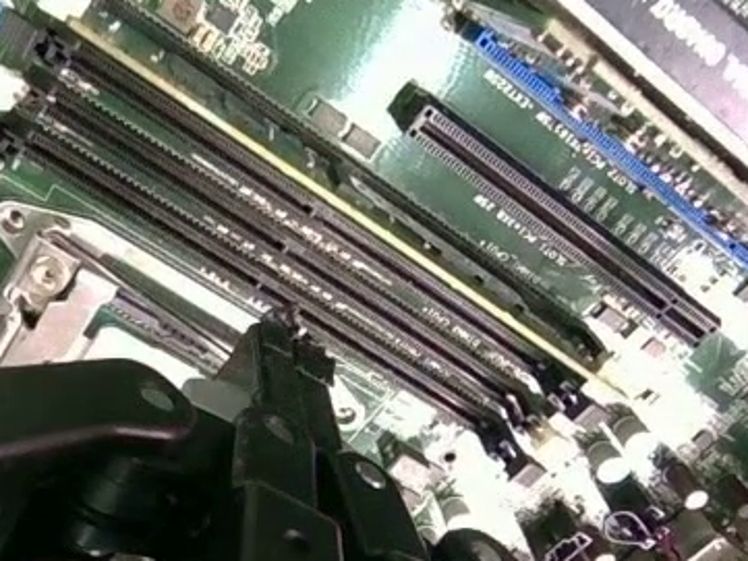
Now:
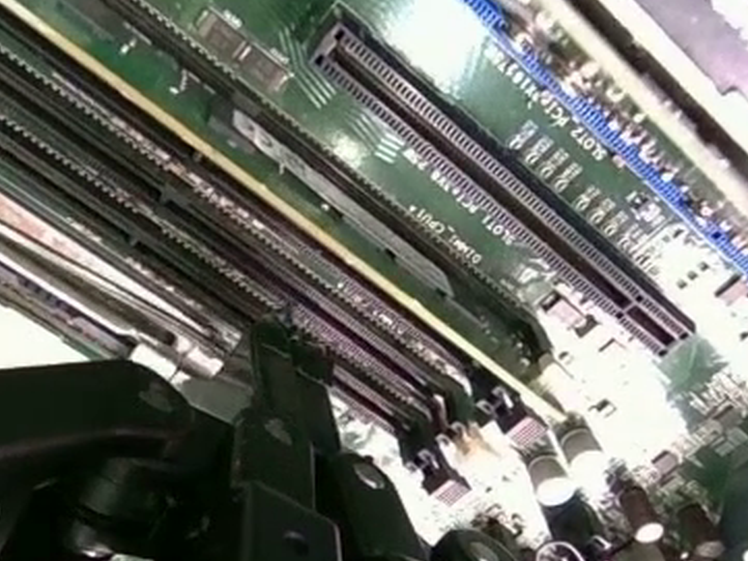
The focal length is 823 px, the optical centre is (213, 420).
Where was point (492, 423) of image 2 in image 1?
[558, 414]
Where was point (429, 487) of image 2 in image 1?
[511, 472]
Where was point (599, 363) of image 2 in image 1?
[642, 358]
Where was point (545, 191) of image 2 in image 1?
[590, 220]
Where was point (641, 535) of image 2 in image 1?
[690, 502]
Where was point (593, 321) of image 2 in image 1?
[634, 324]
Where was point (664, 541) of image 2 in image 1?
[707, 509]
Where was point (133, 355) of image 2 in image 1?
hidden
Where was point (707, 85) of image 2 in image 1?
[739, 144]
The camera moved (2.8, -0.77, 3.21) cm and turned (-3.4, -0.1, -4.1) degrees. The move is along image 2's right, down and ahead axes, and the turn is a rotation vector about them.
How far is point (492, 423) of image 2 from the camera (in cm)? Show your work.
Same point in image 1: (558, 414)
Lens distortion: small
Without the rotation = (558, 414) rotated by (3.4, 0.1, 4.1) degrees = (561, 390)
Parallax in x = 561 - 492 = 69 px
Pixels from centre = 561 - 213 = 348 px
Depth = (focal length * move right - pixels from centre * move ahead) / parallax = (823 * 2.8 - 348 * 3.21) / 69 = (2304.4 - 1117.08) / 69 = 1187.32 / 69 = 17.2 cm
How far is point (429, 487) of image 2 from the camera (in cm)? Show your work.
Same point in image 1: (511, 472)
Lens distortion: small
Without the rotation = (511, 472) rotated by (3.4, 0.1, 4.1) degrees = (509, 444)
Parallax in x = 509 - 429 = 80 px
Pixels from centre = 509 - 213 = 296 px
Depth = (focal length * move right - pixels from centre * move ahead) / parallax = (823 * 2.8 - 296 * 3.21) / 80 = (2304.4 - 950.16) / 80 = 1354.24 / 80 = 16.9 cm
